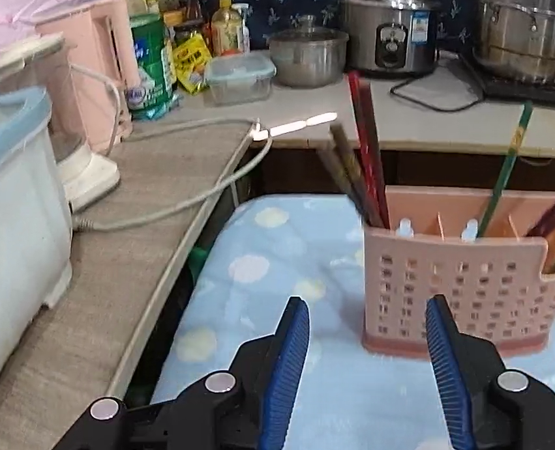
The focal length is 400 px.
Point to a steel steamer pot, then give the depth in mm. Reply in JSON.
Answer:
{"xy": [535, 14], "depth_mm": 597}

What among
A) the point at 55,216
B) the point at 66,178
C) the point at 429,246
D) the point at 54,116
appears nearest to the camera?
the point at 429,246

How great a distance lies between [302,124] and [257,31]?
64.1cm

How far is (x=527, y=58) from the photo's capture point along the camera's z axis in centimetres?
67.3

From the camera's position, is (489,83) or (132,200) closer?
(132,200)

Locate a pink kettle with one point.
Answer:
(99,64)

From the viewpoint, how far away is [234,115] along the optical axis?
75.8cm

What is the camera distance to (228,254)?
1.631 ft

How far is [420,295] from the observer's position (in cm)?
29.6

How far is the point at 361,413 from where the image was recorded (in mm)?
308

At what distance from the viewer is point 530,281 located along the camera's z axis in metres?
0.26

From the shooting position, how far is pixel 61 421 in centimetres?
25.9

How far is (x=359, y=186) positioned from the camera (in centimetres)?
25.3

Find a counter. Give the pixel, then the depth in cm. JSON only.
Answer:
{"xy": [117, 300], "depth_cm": 36.2}

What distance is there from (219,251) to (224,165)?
122 mm

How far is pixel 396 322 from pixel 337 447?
0.12m

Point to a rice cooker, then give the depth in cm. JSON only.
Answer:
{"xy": [394, 23], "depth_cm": 77.3}

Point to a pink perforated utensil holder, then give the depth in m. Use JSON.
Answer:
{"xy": [463, 294], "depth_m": 0.283}

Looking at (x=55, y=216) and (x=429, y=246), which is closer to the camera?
(x=429, y=246)

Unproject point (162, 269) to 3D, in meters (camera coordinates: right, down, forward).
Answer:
(-0.117, 0.045, 0.391)

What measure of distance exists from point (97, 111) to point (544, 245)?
628 millimetres

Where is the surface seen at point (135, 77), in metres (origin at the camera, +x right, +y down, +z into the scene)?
(-0.237, -0.226, 0.584)
